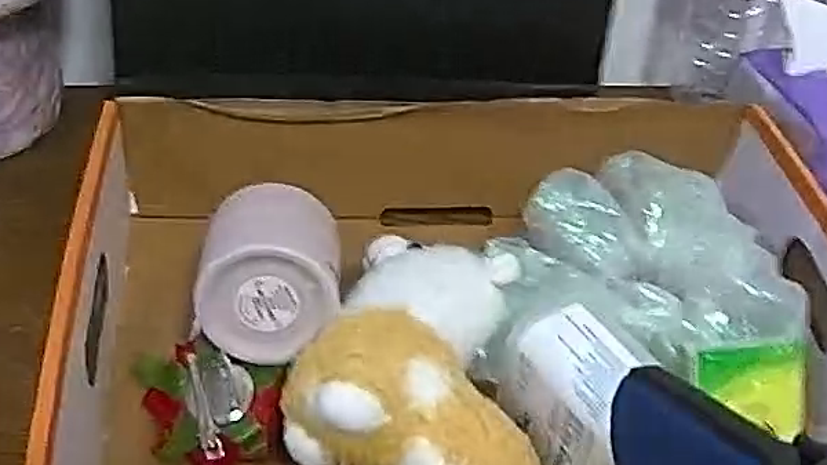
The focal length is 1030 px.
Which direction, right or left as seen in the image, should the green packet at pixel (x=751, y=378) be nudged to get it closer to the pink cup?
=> Left.
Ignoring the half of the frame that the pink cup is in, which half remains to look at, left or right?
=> Right.
